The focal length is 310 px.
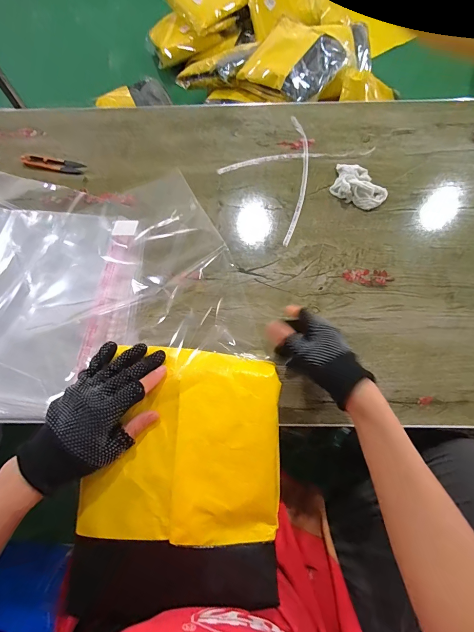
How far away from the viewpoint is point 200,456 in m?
0.327

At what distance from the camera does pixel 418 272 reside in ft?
1.563

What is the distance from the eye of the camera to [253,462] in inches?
12.86

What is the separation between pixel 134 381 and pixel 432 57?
183.3 cm

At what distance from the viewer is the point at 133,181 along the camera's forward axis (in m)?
0.559

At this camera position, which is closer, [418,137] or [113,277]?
[113,277]

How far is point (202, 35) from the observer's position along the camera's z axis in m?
1.190

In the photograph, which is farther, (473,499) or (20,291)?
(20,291)

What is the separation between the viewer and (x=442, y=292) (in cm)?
46.4

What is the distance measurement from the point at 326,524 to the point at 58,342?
0.448 metres

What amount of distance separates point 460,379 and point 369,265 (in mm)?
201

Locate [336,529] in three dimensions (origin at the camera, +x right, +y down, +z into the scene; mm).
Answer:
(133, 286, 416)

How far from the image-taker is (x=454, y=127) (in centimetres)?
58.0

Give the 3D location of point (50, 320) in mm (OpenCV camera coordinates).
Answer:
(-269, 6, 450)

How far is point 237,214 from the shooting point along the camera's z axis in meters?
0.524

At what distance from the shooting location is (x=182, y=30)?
1227 millimetres

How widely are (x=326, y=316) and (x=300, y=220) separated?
17.2 cm

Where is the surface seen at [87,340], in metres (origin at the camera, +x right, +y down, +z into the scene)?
(-0.221, 0.037, 0.460)

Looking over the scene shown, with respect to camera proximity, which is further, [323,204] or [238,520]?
[323,204]

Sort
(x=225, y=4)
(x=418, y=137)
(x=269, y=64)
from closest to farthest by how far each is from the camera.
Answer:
(x=418, y=137) < (x=269, y=64) < (x=225, y=4)

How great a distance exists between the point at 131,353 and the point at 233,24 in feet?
4.979

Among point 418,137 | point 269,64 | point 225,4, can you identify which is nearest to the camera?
point 418,137

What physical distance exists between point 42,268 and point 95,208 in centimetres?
13.3
